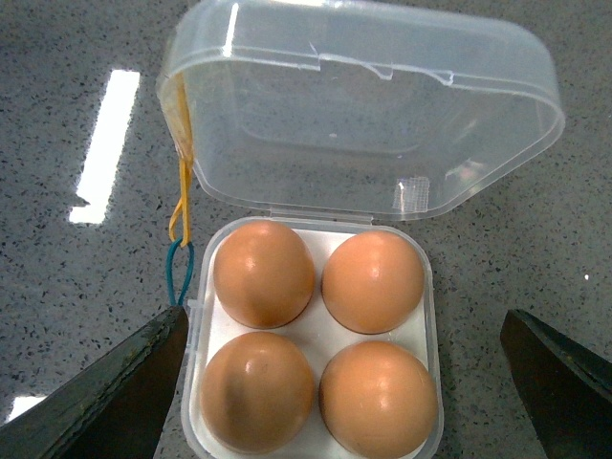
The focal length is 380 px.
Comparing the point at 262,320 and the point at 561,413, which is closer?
the point at 561,413

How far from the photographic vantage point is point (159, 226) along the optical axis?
20.5 centimetres

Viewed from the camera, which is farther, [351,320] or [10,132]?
[10,132]

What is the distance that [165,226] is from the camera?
0.205 metres

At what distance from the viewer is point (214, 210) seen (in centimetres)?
21.1

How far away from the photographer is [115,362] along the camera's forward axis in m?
0.075

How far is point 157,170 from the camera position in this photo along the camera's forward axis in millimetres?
218

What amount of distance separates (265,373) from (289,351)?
1.2 cm

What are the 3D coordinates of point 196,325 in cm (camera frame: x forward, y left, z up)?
(15.2, 4.4, -3.6)

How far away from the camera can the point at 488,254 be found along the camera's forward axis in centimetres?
21.8

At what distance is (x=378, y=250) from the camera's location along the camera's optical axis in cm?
14.8

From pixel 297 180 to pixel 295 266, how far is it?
4.4cm

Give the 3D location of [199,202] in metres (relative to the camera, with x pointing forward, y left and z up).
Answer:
(0.212, 0.060, 0.018)

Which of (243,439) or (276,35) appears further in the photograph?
(243,439)

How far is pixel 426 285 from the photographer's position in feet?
0.541

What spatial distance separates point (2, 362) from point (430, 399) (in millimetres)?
186

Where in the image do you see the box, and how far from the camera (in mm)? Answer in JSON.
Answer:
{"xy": [428, 316], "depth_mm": 162}

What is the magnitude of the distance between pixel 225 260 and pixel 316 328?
0.049 metres
